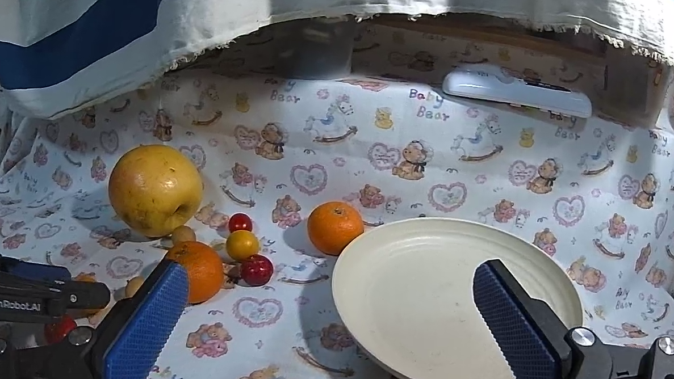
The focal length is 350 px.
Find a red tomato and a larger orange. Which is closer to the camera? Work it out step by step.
Red tomato: at (52, 328), depth ~ 15.4 cm
Larger orange: at (333, 225), depth ~ 29.1 cm
Compare the depths: 15.4 < 29.1
Answer: red tomato
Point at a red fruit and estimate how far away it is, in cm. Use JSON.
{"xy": [257, 269], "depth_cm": 25.6}
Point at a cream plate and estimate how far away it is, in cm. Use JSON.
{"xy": [402, 281], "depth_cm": 26.1}
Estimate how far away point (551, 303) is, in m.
0.22
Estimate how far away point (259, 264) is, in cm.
25.8
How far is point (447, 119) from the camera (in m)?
0.29
